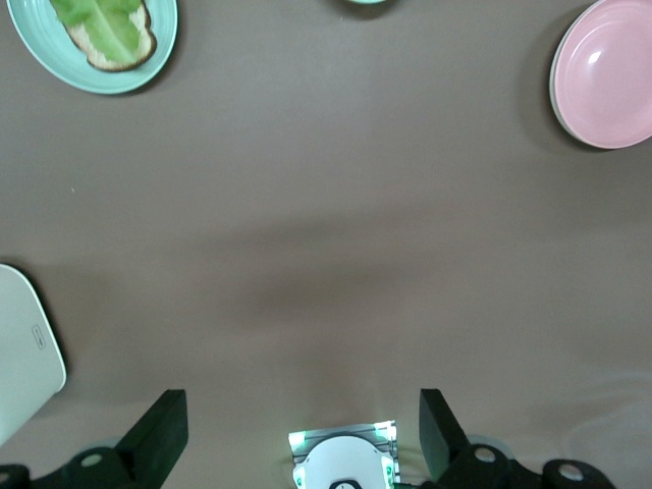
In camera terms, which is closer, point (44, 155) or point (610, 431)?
point (44, 155)

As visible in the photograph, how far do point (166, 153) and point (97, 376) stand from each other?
396mm

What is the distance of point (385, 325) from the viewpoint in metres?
0.653

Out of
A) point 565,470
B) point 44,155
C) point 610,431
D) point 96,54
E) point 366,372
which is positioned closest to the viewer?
point 565,470

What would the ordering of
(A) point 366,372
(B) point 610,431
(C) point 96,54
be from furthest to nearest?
(B) point 610,431
(A) point 366,372
(C) point 96,54

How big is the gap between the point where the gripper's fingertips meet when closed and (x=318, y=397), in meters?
0.560

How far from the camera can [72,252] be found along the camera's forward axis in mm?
591

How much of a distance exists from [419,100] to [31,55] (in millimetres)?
519

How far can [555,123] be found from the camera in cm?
57.1

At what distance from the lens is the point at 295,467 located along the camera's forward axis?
72.7 centimetres

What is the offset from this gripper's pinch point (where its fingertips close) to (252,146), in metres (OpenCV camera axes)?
(-0.099, -0.208, 0.395)

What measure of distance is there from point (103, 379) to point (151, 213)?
0.306 m

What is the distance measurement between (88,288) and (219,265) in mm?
209

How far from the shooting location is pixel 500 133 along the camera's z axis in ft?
1.877

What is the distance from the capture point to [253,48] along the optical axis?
0.523 meters

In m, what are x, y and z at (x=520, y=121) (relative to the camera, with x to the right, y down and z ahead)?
(0.276, -0.184, 0.568)

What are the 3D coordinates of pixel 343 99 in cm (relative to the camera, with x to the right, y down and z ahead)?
(2.0, -20.8, 54.8)

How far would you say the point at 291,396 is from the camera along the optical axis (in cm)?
68.6

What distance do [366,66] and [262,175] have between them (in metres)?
0.208

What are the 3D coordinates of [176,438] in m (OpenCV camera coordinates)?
(-0.055, 0.069, 0.142)

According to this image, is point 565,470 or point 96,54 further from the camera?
point 96,54

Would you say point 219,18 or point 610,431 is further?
point 610,431

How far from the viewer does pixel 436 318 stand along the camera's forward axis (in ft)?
2.147

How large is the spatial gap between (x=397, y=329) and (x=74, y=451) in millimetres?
612

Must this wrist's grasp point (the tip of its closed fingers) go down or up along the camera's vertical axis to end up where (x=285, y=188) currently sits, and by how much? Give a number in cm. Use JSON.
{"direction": "up", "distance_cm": 15.0}

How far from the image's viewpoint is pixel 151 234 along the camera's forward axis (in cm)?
59.0

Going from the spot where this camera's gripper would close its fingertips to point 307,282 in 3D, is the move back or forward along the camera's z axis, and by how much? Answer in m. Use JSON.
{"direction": "forward", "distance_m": 0.460}
